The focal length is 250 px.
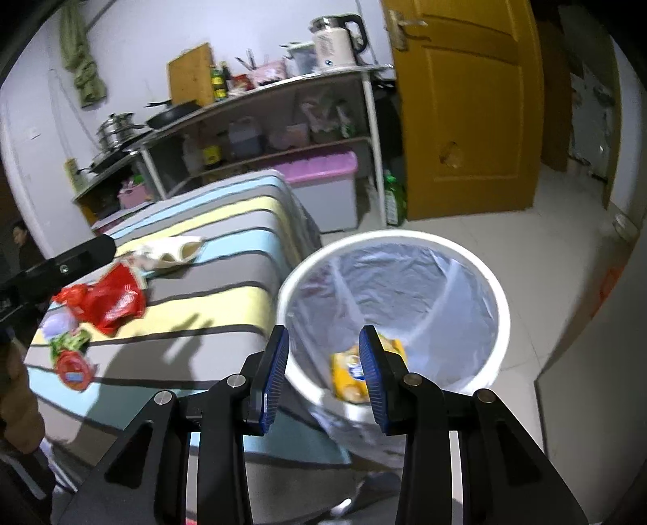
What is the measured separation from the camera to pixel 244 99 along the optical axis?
77.6 cm

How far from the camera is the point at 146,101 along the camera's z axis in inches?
38.93

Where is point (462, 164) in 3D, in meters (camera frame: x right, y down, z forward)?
(0.643, -0.487, 0.928)

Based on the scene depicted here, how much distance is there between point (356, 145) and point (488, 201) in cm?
75.0

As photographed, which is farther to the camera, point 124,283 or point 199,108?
point 199,108

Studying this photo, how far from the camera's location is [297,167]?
106.0cm

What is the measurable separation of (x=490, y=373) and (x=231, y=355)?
20.5 centimetres

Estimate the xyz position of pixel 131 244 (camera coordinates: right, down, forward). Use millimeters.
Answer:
(-383, -54, 391)

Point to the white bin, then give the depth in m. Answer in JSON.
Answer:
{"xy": [500, 307], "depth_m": 0.195}

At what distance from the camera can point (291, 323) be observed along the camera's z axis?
26.2cm

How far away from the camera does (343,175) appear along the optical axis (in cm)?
95.7

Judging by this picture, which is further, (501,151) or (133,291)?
(501,151)

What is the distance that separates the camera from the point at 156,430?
0.160ft

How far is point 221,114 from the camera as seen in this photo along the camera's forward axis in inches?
41.18

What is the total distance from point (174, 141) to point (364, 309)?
4.529 feet

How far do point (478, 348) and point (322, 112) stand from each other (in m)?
1.130

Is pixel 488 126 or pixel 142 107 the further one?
pixel 142 107

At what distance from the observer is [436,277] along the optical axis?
309 millimetres
